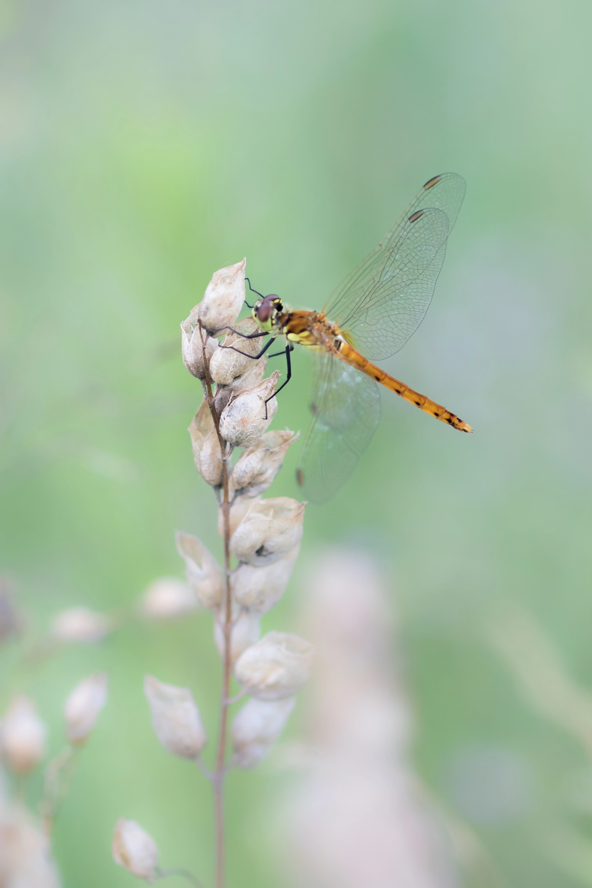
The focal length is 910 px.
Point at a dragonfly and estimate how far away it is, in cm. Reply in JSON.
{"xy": [367, 337], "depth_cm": 11.1}
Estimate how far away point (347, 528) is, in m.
0.115
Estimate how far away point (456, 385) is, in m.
0.129
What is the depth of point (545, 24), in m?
0.151
